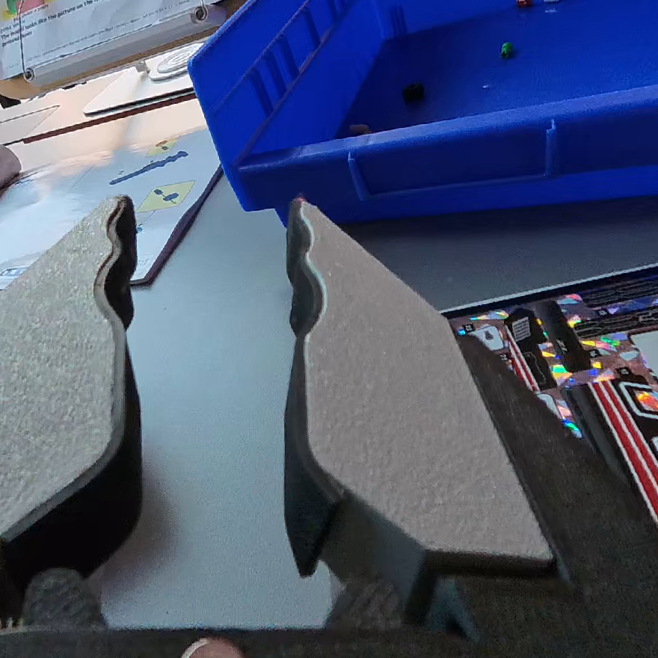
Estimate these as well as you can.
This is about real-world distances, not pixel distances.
Judging from the image, how far is pixel (327, 499) from pixel (524, 190)? Round it.
Close to 23 cm.
Can you tell if the blue bin at pixel (504, 168) is closer to the camera than pixel (484, 72)? True or false?
true
Find the real distance, not the image one, between pixel (418, 481) and the blue bin at pixel (504, 168). Round it.
Just about 20 cm.
What's the z-distance of pixel (418, 481) from the camera? Round it.
That's 8 cm.
Which is the far one, pixel (135, 439) or pixel (339, 194)?
Pixel (339, 194) is more distant.
Does the camera see pixel (524, 190) from a shorter distance than pixel (327, 499)? True or false?
false
Where along the depth axis is pixel (341, 189), counting from the camera? Round it.
It's roughly 27 cm from the lens.
